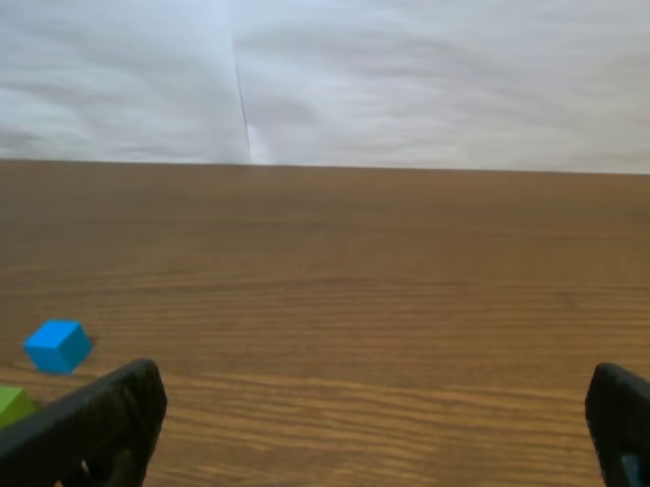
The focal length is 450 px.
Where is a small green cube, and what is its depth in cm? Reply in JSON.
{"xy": [0, 405], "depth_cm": 26.4}
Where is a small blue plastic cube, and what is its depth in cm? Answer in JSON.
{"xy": [57, 346], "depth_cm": 31.1}
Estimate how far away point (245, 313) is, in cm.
37.9
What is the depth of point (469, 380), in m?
0.317
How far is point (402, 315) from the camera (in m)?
0.375
